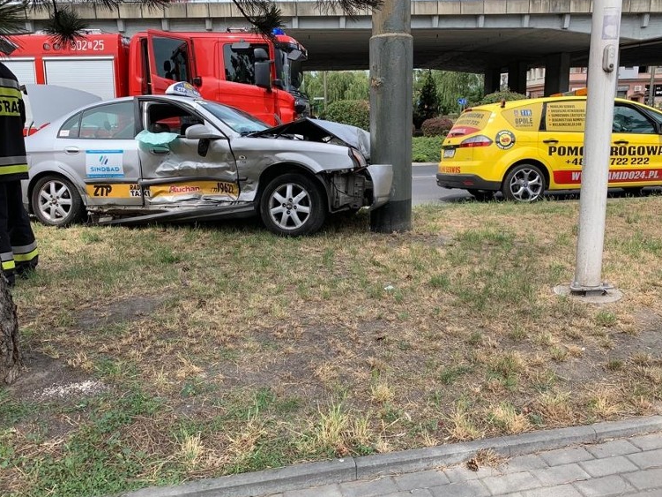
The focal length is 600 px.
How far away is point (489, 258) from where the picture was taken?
572 centimetres

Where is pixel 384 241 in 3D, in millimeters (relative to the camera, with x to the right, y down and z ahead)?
(580, -76, 6436)

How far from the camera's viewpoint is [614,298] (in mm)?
4533

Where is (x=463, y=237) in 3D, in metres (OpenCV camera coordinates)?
(1.45, -0.12, 6.55)

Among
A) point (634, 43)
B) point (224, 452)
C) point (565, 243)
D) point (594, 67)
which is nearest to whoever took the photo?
point (224, 452)

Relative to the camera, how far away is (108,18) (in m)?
23.5

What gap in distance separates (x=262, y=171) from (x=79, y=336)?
10.4 feet

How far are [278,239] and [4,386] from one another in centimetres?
360

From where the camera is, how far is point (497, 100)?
2531 centimetres

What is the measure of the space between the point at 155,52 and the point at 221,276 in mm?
7103

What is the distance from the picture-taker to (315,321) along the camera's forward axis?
13.6ft

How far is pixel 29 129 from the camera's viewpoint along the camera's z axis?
1061 centimetres

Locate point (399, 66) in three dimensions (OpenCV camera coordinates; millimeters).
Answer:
(750, -1982, 6495)

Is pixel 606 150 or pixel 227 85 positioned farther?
pixel 227 85

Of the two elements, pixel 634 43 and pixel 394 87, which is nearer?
pixel 394 87

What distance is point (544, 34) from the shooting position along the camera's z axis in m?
30.5

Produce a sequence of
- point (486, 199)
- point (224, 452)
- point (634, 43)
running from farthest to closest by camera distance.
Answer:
point (634, 43), point (486, 199), point (224, 452)

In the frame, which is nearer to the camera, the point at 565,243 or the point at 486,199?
the point at 565,243

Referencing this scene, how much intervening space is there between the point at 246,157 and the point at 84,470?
4462 millimetres

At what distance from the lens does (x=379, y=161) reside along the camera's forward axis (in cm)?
671

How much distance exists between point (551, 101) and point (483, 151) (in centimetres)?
136

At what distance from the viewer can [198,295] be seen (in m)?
4.68

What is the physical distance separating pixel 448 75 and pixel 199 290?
5397cm
